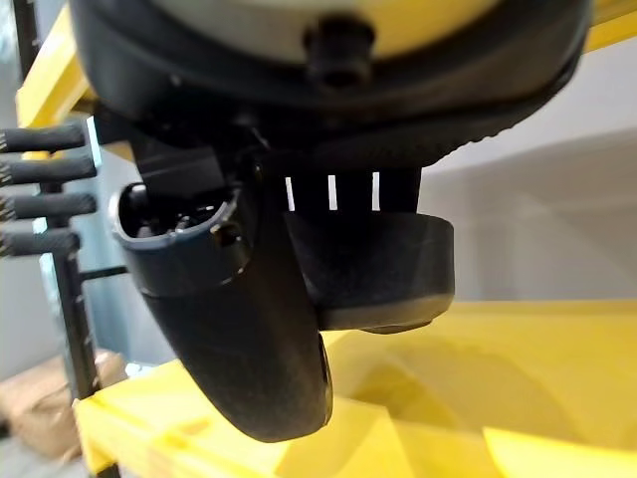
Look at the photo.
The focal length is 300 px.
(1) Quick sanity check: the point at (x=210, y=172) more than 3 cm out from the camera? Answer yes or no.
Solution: Yes.
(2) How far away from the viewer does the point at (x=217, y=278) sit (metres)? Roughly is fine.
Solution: It's 0.06 m away.
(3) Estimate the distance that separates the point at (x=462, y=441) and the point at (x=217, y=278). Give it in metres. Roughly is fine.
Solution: I get 0.13 m.
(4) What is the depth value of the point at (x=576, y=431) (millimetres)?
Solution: Somewhere near 122 mm.
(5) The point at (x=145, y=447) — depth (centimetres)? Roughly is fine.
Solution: It's 18 cm away.
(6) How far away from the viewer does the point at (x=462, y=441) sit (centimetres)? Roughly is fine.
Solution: Looks like 13 cm.
